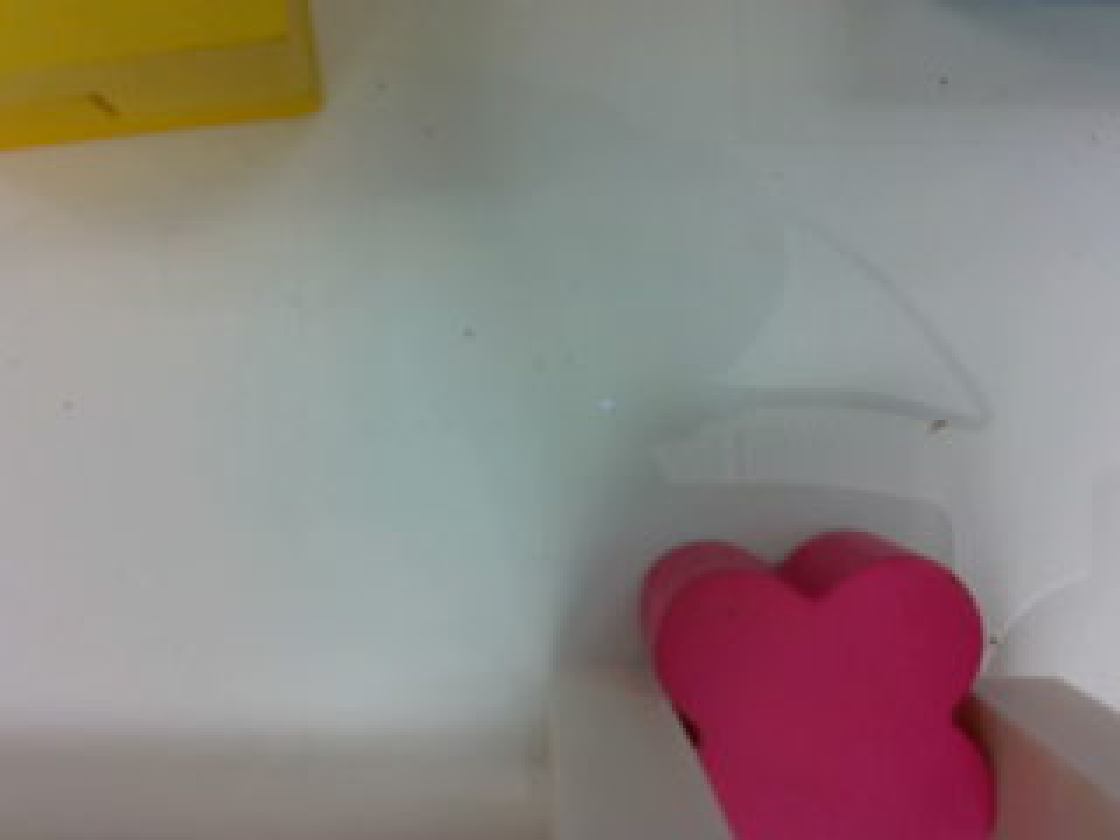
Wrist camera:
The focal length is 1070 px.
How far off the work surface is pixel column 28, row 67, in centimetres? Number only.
2.9
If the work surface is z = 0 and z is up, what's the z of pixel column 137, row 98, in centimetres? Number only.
1.7
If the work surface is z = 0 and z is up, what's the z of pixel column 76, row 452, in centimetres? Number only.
0.0
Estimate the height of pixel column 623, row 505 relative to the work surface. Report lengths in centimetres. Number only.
0.0
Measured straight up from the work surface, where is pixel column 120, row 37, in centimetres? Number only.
2.9
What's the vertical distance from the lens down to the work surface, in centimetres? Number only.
15.4
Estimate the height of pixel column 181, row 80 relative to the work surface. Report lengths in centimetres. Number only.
2.1
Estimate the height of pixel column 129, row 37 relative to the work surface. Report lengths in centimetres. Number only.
2.9
